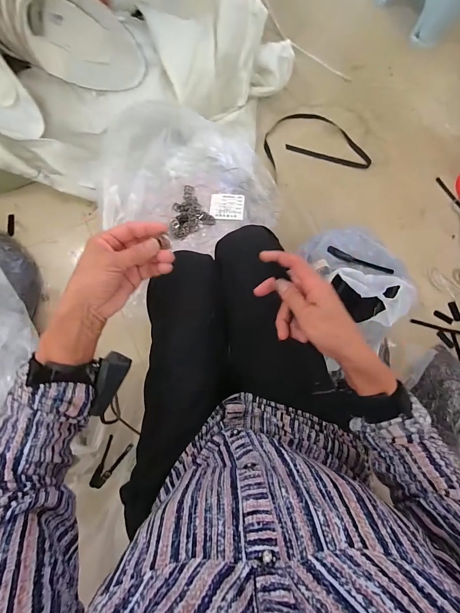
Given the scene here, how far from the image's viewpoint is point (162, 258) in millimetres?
332

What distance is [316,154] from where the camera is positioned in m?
0.875

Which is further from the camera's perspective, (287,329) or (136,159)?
(136,159)

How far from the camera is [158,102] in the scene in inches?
29.54

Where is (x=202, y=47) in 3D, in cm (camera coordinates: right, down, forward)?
(-6.7, -63.1, 72.6)

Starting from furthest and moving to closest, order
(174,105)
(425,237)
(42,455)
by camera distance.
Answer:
1. (425,237)
2. (174,105)
3. (42,455)

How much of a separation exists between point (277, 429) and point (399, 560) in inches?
8.34

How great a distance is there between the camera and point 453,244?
857mm

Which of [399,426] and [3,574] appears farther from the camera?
[399,426]

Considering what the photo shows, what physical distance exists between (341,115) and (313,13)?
38.6 cm

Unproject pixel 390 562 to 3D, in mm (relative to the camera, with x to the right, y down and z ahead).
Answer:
(100, 160, 185)

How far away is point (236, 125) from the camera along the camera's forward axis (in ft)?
2.640

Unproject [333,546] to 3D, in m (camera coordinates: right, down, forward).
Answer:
(0.069, 0.161, 0.199)

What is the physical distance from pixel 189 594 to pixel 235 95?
975 millimetres

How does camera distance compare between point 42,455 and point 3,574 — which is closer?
point 3,574

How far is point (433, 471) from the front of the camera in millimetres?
304

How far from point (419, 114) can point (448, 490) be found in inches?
39.23

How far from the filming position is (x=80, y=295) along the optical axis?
1.004 feet

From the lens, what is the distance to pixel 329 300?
31.3cm

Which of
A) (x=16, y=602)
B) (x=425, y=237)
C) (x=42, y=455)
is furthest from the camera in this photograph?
(x=425, y=237)

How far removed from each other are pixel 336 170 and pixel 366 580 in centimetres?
91.4

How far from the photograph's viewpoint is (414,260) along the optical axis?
2.819ft

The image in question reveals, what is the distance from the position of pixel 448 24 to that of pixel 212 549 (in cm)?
131.6
